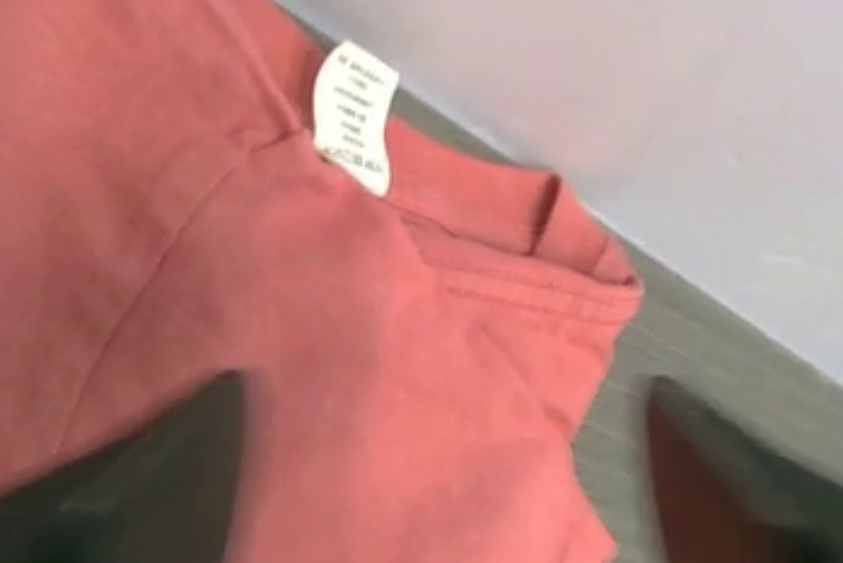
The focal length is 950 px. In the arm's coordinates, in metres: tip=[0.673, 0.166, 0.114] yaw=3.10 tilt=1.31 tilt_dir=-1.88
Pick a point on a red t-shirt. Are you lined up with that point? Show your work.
Red t-shirt: pixel (8, 187)
Spot straight below the gripper: (181, 447)
Gap right in the picture ≈ -0.046 m
Gap up in the picture ≈ 0.045 m
Picture right, in the arm's axes = (cos(yaw), sin(yaw)) = (cos(3.10), sin(3.10)) = (-0.999, 0.042)
Picture up, in the arm's axes = (-sin(yaw), cos(yaw)) = (-0.042, -0.999)
Move = gap right × picture right + gap up × picture up = -0.046 × (-0.999, 0.042) + 0.045 × (-0.042, -0.999) = (0.044, -0.047) m
Goal = tip + move = (0.673, 0.166) + (0.044, -0.047) = (0.717, 0.119) m
Length of the move = √(0.044² + (-0.047)²) = 0.064 m
Lined up (within 0.02 m)? 0.064 ≥ 0.02, so no
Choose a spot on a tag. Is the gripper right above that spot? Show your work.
Tag: pixel (351, 95)
Spot straight below the gripper: (181, 447)
Gap right in the picture ≈ 0.033 m
Gap up in the picture ≈ 0.095 m
Picture right, in the arm's axes = (cos(yaw), sin(yaw)) = (cos(3.10), sin(3.10)) = (-0.999, 0.042)
Picture up, in the arm's axes = (-sin(yaw), cos(yaw)) = (-0.042, -0.999)
Move = gap right × picture right + gap up × picture up = 0.033 × (-0.999, 0.042) + 0.095 × (-0.042, -0.999) = (-0.037, -0.094) m
Goal = tip + move = (0.673, 0.166) + (-0.037, -0.094) = (0.636, 0.072) m
Length of the move = √((-0.037)² + (-0.094)²) = 0.101 m
Lined up (within 0.02 m)? 0.101 ≥ 0.02, so no
